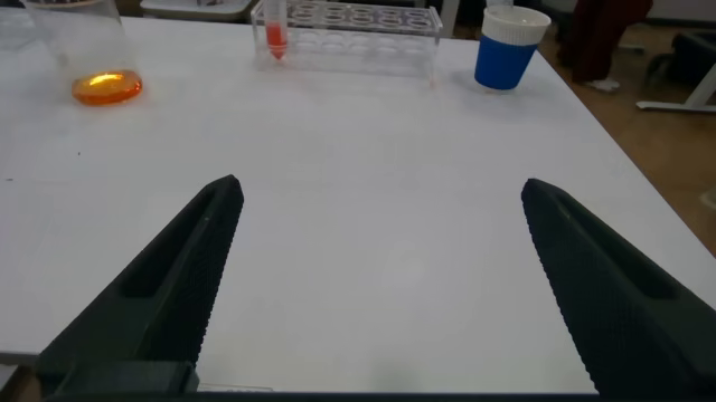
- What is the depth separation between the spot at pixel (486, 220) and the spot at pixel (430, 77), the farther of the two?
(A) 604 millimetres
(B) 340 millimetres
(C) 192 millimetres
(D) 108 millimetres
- (C)
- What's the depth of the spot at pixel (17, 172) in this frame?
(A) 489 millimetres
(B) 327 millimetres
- (B)
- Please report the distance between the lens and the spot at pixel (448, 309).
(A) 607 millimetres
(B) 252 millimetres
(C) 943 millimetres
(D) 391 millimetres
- (B)
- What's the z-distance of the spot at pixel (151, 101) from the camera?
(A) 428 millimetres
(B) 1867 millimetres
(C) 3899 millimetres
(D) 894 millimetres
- (A)
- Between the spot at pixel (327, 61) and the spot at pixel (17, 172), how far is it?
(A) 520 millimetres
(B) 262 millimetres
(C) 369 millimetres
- (C)
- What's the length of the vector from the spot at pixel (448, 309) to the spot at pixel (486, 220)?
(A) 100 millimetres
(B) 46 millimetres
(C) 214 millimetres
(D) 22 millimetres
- (A)
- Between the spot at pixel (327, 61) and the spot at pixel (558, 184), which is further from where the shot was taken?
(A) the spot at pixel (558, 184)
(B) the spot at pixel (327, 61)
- (B)
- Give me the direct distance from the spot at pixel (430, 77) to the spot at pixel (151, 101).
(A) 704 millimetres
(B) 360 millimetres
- (B)
